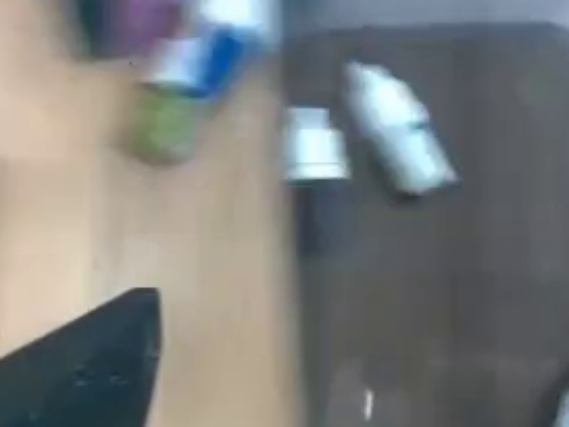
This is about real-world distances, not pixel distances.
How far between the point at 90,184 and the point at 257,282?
6.5cm

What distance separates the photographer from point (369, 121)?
229 mm

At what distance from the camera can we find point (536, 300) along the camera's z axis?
236mm

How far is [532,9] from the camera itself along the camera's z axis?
240mm

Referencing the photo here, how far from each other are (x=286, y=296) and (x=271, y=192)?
0.119ft

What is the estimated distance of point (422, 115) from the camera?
9.47 inches

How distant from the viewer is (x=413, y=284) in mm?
234

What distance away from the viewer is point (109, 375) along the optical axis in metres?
0.086

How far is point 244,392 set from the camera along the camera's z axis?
23.0cm

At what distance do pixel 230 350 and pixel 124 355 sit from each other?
0.143 metres

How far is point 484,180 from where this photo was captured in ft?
0.786

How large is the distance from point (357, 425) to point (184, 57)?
0.443ft

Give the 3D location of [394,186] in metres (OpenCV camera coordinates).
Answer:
(0.039, -0.010, 0.237)

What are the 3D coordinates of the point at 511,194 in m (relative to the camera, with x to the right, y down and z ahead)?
(0.082, -0.007, 0.240)

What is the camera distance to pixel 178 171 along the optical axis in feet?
0.776

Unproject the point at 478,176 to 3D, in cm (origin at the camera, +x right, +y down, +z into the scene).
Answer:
(6.9, -1.3, 24.0)

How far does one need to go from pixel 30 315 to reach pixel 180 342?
0.163 ft

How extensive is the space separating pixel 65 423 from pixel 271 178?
0.168 metres
